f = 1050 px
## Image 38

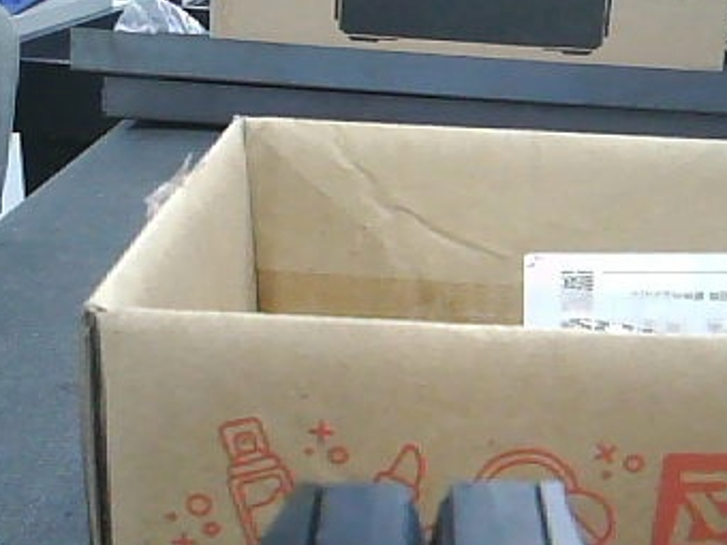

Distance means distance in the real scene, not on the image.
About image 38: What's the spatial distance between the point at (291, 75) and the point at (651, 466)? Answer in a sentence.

The actual distance between the point at (291, 75) and the point at (651, 466) is close to 77.5 centimeters.

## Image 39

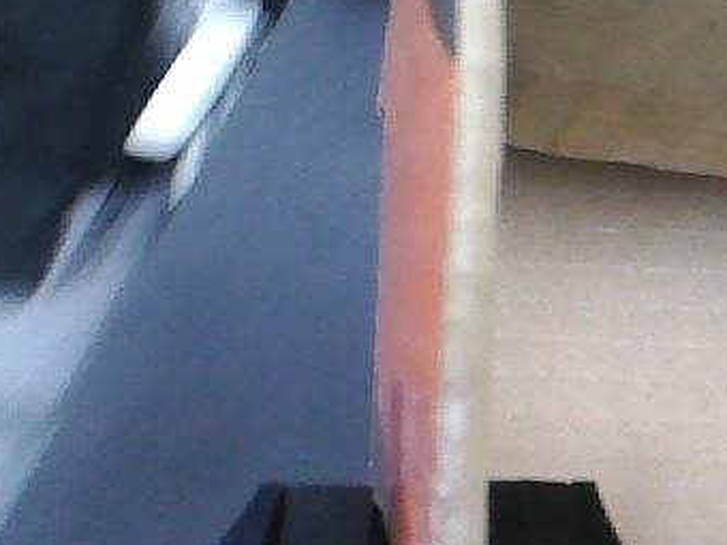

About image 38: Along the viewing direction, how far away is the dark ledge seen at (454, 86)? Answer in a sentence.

The estimated depth of the dark ledge seen at (454, 86) from the camera is 93.0 centimeters.

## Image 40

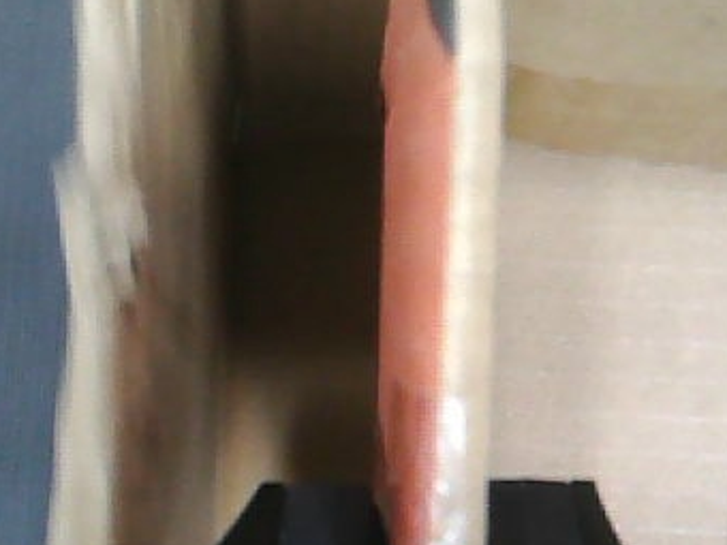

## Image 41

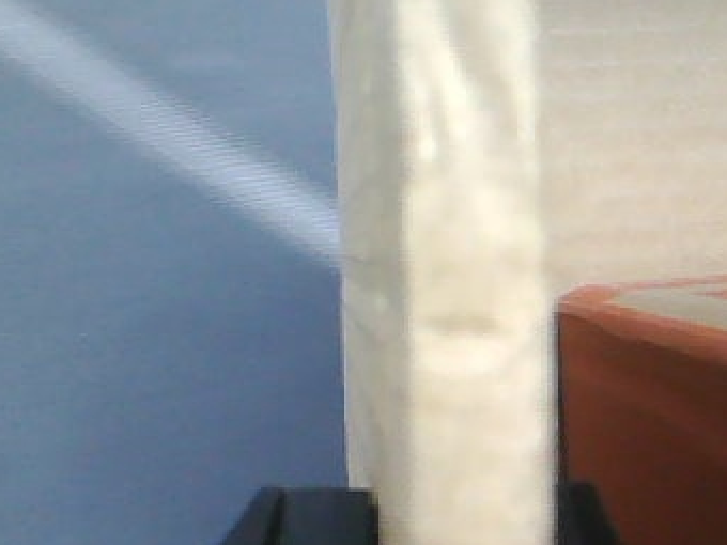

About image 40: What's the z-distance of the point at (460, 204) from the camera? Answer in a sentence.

Along the camera's viewing axis, the point at (460, 204) is 9.1 centimeters out.

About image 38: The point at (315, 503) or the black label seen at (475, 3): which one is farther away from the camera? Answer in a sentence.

Checking the point at (315, 503) against the black label seen at (475, 3), the farther from the camera turns out to be the black label seen at (475, 3).

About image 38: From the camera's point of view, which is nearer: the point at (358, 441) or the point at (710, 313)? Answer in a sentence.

Of the point at (358, 441) and the point at (710, 313), nearest the camera position is the point at (358, 441).

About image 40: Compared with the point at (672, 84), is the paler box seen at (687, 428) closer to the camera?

no

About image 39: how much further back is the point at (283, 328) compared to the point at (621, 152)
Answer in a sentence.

The difference in camera distance, the point at (283, 328) minus the point at (621, 152), is 36.1 centimeters.

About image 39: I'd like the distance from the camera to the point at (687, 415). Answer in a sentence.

The point at (687, 415) has a depth from the camera of 29.1 centimeters.

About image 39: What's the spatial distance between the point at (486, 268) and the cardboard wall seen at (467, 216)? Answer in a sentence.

The real-world distance between the point at (486, 268) and the cardboard wall seen at (467, 216) is approximately 0.5 centimeters.

